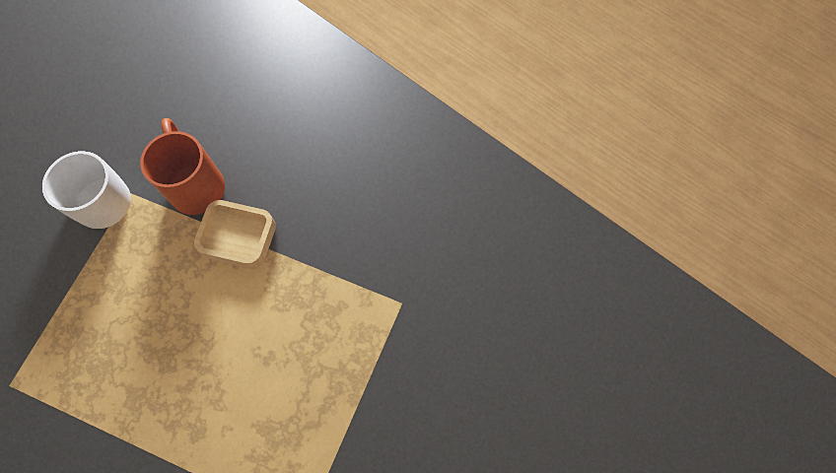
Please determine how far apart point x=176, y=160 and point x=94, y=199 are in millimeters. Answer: 100
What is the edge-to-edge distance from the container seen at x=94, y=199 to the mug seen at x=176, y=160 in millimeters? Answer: 41
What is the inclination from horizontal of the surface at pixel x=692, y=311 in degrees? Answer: 0
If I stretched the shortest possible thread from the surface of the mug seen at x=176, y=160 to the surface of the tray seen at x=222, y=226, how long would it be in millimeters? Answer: 4
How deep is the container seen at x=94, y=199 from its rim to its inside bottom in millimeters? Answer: 58
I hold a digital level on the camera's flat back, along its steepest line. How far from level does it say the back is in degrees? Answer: 20
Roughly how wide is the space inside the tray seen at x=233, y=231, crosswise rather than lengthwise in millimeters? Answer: 53
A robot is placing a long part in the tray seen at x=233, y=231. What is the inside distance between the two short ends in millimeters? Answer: 66
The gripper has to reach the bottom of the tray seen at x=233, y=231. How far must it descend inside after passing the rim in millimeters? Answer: 13
